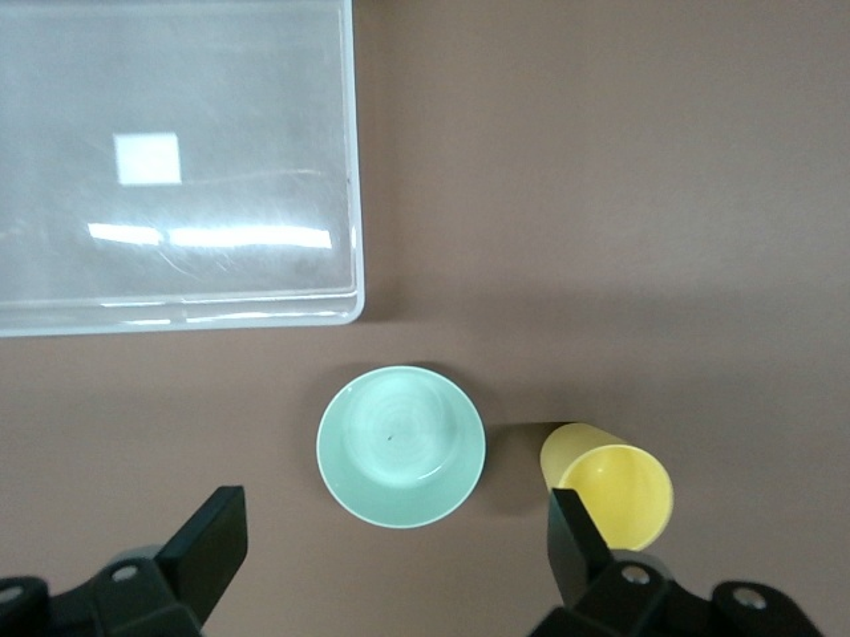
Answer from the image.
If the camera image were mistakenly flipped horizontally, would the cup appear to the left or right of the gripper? left
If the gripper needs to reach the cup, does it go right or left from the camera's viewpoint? right
